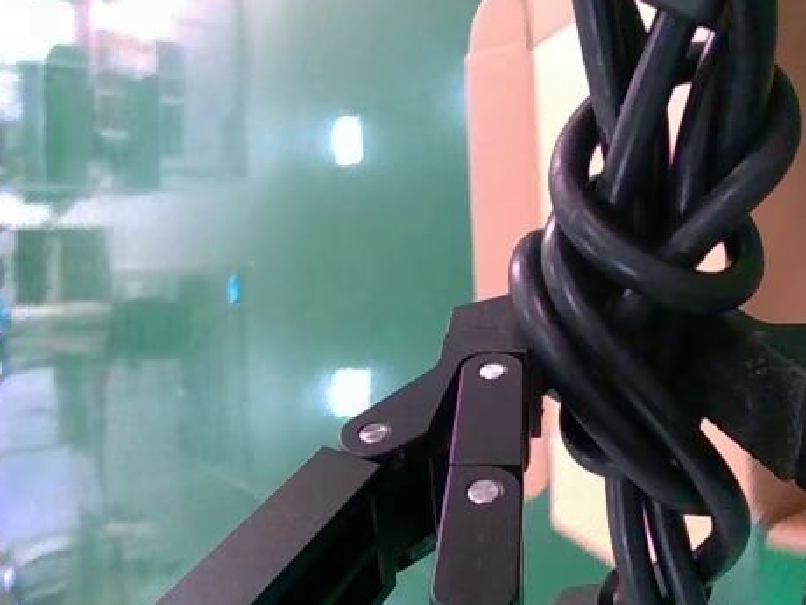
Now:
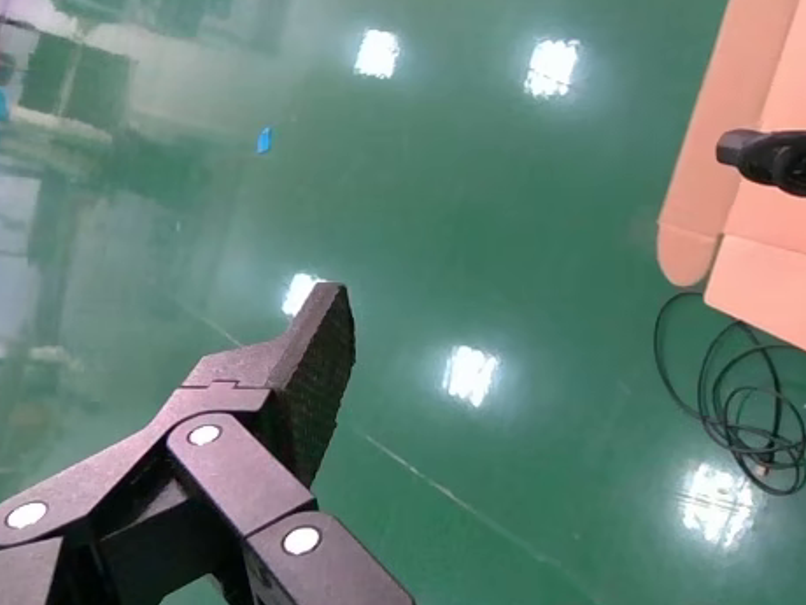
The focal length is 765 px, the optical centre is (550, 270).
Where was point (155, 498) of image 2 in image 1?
on the gripper
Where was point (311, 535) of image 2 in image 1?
on the gripper
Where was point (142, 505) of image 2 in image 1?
on the gripper
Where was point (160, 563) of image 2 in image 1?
on the gripper
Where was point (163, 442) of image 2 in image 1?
on the gripper
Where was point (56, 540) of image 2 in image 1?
on the gripper
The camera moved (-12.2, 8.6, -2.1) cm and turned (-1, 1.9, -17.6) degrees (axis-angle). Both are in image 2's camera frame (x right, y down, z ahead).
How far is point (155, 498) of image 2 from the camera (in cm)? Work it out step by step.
Match in image 1: it moves with the camera, so can't triangulate
Estimated depth ≈ 10.0 cm
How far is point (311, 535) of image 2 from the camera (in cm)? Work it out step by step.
Match in image 1: it moves with the camera, so can't triangulate
Estimated depth ≈ 8.7 cm
